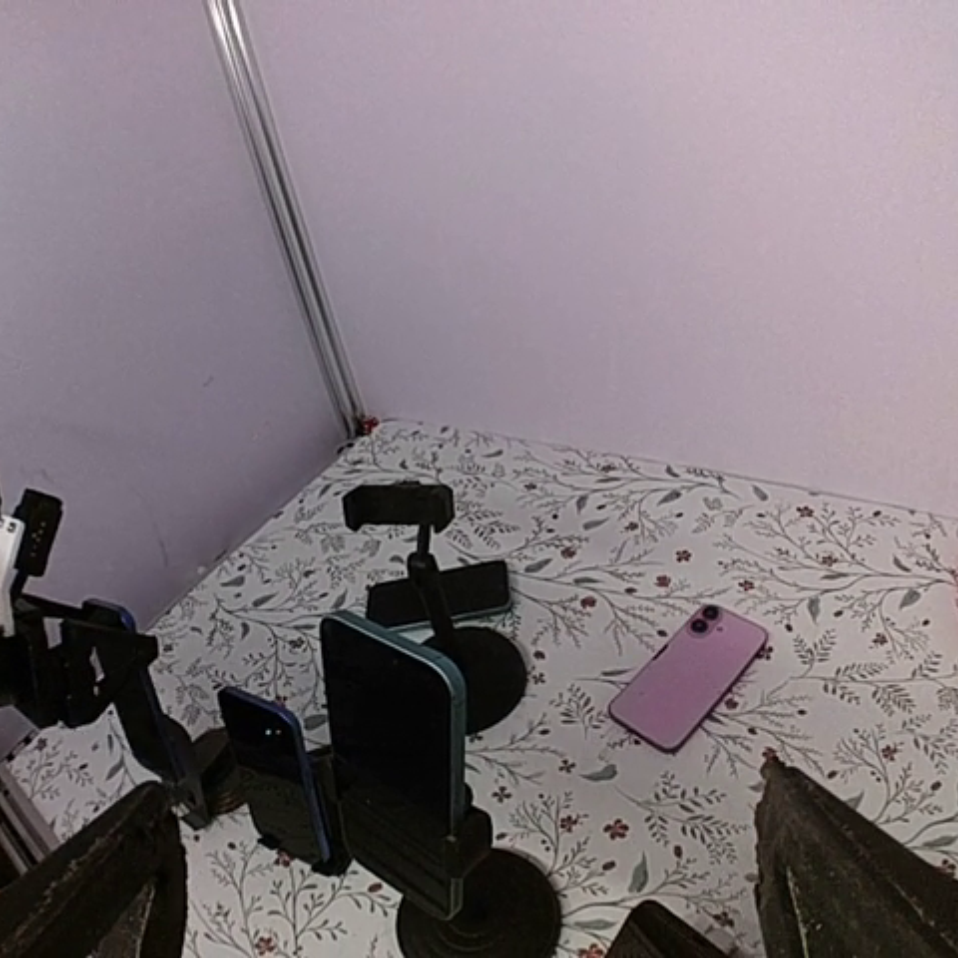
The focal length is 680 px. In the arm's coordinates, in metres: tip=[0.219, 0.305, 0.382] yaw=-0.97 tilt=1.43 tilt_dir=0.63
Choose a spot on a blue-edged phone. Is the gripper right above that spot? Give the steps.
Blue-edged phone: at (268, 747)
Spot straight below the gripper: below the picture
Error right in the picture: about -0.191 m
Error up in the picture: about 0.197 m
Picture right, in the arm's axes = (cos(yaw), sin(yaw)) = (cos(-0.97), sin(-0.97)) = (0.565, -0.825)
Picture up, in the arm's axes = (-sin(yaw), cos(yaw)) = (0.825, 0.565)
Move = error right * picture right + error up * picture up = -0.191 * (0.565, -0.825) + 0.197 * (0.825, 0.565) = (0.055, 0.269) m
Target = tip + move = (0.219, 0.305) + (0.055, 0.269) = (0.274, 0.574) m
Length of the move = sqrt(0.055^2 + 0.269^2) = 0.275 m
Lined up (within 0.02 m)? 0.275 >= 0.02, so no
